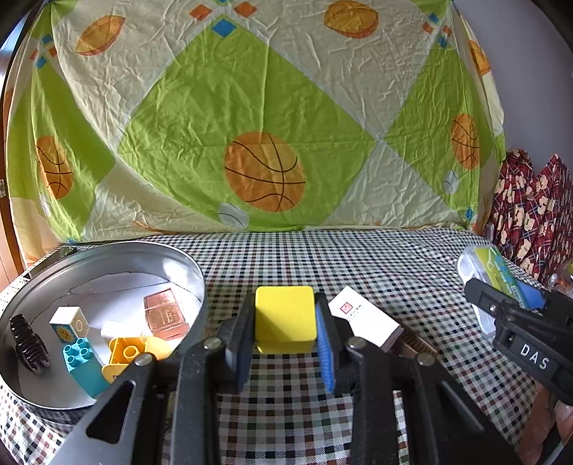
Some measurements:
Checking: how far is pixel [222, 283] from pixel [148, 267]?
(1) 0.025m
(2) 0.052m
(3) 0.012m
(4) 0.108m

4

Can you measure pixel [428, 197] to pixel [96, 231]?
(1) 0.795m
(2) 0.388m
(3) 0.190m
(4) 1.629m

1

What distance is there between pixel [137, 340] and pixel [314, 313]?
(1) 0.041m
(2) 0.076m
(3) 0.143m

3

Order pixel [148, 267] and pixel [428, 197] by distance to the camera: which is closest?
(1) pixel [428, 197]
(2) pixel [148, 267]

2

